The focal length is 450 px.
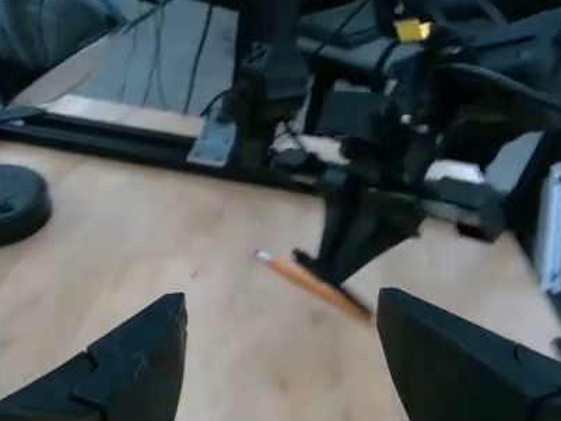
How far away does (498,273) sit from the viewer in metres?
0.552

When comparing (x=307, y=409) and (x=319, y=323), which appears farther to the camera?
(x=319, y=323)

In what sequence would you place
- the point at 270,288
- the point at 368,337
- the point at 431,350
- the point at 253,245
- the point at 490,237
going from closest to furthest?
the point at 431,350, the point at 490,237, the point at 368,337, the point at 270,288, the point at 253,245

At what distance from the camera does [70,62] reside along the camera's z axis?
1.121ft

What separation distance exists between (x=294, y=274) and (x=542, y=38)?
29.5 cm

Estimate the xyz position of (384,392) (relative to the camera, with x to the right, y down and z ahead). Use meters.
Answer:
(0.087, 0.154, 0.387)

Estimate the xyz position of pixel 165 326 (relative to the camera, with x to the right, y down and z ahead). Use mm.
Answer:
(-22, 22, 83)

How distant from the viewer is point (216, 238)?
0.516 metres

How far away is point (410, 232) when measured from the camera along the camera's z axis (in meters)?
0.347

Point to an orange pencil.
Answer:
(311, 284)

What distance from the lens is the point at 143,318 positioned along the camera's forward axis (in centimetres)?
8.7

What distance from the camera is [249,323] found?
42.1cm

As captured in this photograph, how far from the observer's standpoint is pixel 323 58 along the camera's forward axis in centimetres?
97.6

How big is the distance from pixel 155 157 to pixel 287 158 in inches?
10.85

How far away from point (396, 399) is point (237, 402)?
0.441 ft

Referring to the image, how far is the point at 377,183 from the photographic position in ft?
1.125

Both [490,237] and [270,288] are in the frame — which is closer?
[490,237]

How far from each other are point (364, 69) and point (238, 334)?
710mm
